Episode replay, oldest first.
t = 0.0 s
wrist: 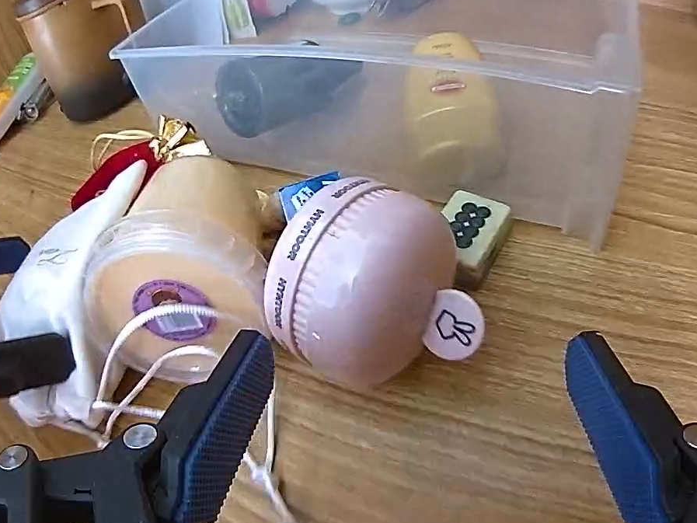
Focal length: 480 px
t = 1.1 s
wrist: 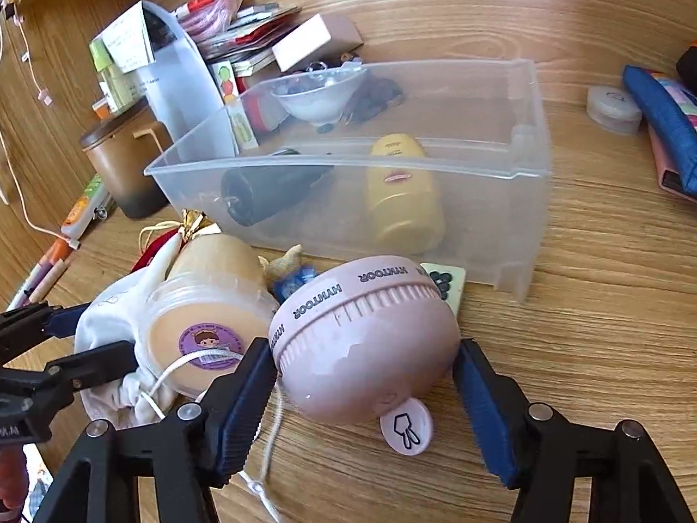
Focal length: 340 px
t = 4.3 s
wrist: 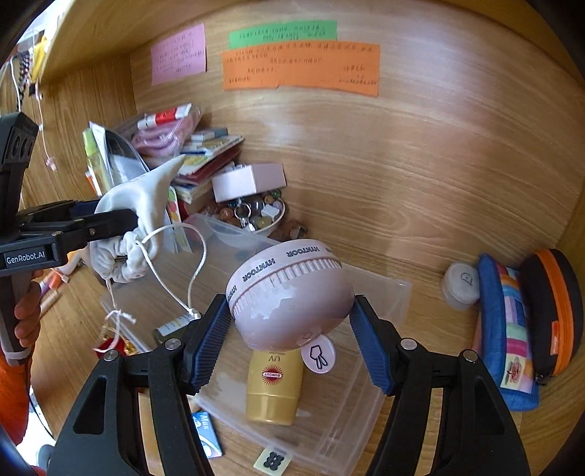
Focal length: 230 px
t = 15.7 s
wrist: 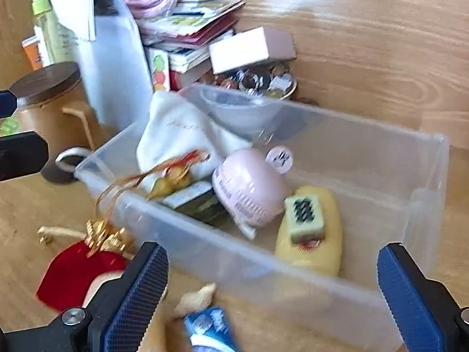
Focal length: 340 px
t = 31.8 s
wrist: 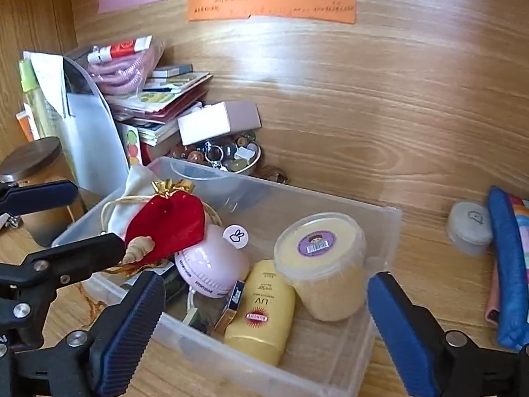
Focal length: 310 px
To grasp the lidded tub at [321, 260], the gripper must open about 6.1 cm.
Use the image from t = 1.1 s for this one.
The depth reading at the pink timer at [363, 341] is 8.7 cm.
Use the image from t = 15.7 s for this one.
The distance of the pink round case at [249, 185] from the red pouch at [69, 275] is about 16.2 cm.
